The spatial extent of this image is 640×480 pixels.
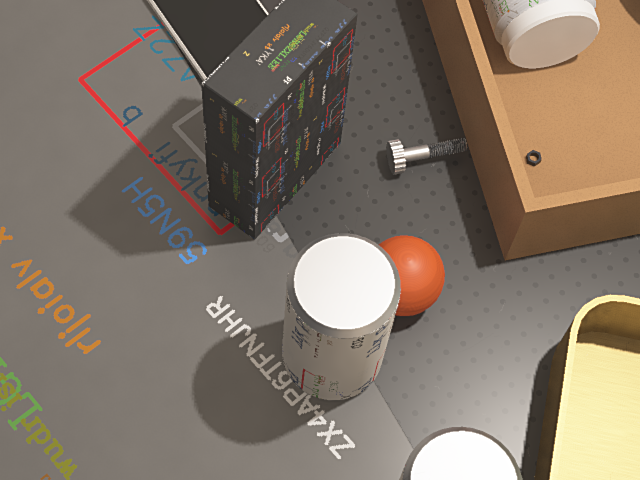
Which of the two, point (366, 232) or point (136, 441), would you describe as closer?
point (136, 441)

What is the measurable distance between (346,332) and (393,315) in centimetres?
3.4

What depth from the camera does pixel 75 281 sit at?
0.884 metres

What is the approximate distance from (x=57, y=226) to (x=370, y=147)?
225 mm

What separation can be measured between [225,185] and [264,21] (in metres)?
0.125

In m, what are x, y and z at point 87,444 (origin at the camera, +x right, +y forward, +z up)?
(-0.147, 0.837, -0.130)

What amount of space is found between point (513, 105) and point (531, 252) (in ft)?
0.385

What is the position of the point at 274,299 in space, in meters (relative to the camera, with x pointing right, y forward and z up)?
(-0.031, 0.885, -0.040)

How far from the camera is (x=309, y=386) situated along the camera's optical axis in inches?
33.05

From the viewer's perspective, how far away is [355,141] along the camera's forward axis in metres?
0.939

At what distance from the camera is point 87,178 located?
916mm

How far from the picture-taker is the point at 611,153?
942 mm

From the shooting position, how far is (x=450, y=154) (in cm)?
93.8

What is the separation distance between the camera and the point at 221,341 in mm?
871

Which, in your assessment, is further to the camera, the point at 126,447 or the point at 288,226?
the point at 288,226

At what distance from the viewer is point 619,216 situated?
34.69 inches

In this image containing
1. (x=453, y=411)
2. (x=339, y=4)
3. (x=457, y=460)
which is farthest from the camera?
(x=453, y=411)
